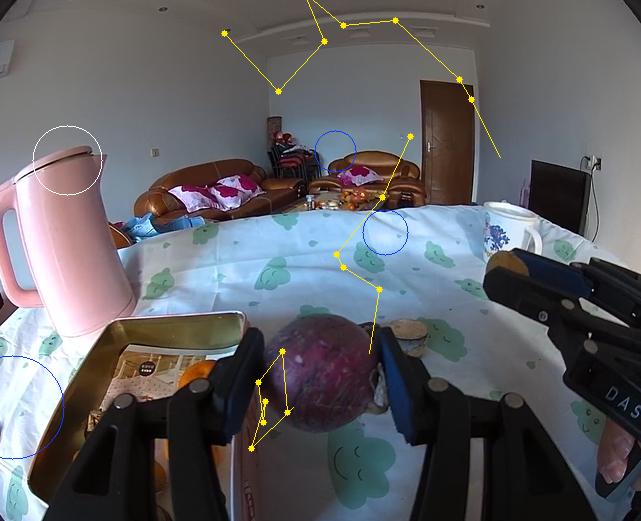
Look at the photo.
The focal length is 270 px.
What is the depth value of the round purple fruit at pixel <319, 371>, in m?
0.09 m.
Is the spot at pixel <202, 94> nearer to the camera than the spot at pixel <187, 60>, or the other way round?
The spot at pixel <187, 60>.
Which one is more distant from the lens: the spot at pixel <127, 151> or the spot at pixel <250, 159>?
The spot at pixel <250, 159>.
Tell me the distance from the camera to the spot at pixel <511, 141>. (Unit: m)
2.41 m.
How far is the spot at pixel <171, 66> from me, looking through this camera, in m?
2.14 m.
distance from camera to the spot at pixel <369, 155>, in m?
3.72 m.
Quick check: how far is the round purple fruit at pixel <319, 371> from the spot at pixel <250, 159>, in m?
4.29 m.
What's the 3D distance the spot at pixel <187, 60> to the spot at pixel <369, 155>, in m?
2.90 m.
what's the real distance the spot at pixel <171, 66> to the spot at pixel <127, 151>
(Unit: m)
1.22 m.
